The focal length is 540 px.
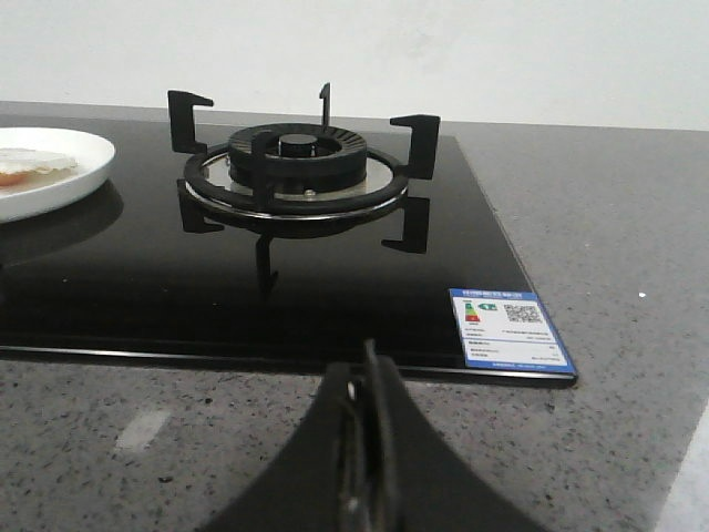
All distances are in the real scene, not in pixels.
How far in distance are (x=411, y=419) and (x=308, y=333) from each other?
17.0 centimetres

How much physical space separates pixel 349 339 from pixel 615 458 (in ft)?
0.377

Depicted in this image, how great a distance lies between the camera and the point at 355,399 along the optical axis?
9.4cm

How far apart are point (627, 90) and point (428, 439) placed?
730 millimetres

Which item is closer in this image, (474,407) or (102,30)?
(474,407)

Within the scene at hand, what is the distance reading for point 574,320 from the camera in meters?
0.284

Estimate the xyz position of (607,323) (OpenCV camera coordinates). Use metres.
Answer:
(0.133, 0.036, 0.284)

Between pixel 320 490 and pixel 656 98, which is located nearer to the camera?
pixel 320 490

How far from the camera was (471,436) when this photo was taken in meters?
0.208

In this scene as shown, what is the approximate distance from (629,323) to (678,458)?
94mm

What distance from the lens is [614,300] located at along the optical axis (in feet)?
0.999

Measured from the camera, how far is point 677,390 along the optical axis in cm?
23.8

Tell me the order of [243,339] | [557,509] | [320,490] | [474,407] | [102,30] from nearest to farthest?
1. [320,490]
2. [557,509]
3. [474,407]
4. [243,339]
5. [102,30]

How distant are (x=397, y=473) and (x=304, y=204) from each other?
0.307 meters

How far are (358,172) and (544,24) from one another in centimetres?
38.5

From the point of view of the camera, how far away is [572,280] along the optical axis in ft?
1.063

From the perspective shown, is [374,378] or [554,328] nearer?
[374,378]

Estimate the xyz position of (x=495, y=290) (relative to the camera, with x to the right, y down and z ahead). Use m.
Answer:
(0.078, 0.020, 0.296)

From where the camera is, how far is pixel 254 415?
21.4cm

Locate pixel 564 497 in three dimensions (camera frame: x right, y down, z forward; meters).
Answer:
(0.072, 0.082, 0.186)

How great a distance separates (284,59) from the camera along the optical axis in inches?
26.74

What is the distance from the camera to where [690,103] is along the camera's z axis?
69.3 centimetres

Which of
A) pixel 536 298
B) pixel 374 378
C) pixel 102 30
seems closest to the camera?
pixel 374 378
